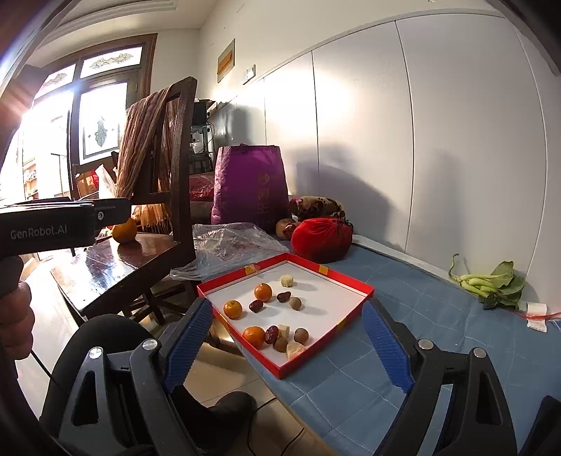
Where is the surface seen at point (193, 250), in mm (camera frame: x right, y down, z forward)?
(-256, 29, 560)

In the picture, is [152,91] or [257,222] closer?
[257,222]

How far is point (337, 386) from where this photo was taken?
0.752 feet

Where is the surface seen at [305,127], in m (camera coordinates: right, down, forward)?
(0.081, -0.452, 0.781)

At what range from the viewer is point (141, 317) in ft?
2.419

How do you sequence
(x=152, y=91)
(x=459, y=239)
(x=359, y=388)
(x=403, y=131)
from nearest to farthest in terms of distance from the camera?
(x=359, y=388), (x=459, y=239), (x=403, y=131), (x=152, y=91)

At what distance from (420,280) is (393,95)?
0.507 meters

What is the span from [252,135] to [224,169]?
2.046ft

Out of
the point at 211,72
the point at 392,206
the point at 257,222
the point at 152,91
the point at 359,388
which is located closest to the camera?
the point at 359,388

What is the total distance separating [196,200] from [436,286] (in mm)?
878

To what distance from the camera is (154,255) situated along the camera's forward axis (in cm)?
44.3

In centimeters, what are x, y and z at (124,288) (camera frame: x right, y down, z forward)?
(-32.6, 9.8, 34.1)

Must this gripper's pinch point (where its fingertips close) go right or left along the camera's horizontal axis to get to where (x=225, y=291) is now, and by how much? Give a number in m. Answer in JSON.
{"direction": "left", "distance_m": 0.129}

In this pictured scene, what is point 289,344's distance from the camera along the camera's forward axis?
0.291 meters

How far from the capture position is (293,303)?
14.93 inches

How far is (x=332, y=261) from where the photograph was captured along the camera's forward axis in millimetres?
570

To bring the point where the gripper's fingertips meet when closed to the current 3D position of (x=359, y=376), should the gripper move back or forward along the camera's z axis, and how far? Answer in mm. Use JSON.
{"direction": "forward", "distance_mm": 112}

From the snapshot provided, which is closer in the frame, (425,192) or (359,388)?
(359,388)

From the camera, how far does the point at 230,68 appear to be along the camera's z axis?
1181 mm

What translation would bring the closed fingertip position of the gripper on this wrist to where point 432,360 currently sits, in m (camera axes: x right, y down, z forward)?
(0.055, 0.009, -0.071)

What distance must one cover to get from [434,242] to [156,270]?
0.703 m

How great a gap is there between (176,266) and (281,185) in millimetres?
441

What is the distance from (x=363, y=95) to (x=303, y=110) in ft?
0.971

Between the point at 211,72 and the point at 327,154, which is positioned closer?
the point at 327,154

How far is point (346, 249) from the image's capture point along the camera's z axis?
577 millimetres

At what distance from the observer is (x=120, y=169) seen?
1.704ft

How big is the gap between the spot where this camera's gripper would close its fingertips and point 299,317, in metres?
0.257
